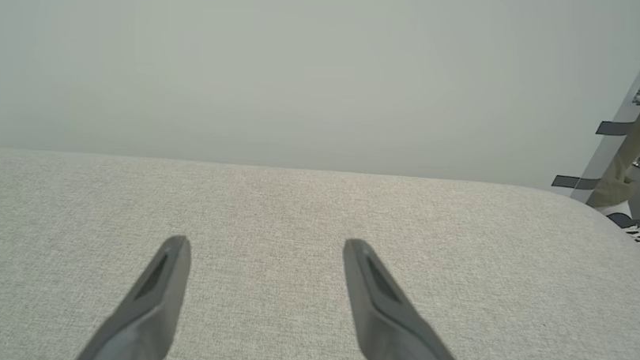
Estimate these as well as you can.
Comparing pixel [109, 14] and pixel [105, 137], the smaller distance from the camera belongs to pixel [109, 14].
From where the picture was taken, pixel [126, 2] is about 22 inches away.
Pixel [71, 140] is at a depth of 27 inches.
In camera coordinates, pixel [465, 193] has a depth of 18 inches.
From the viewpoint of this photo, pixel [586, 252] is 15 inches away.
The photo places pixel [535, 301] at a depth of 13 inches.
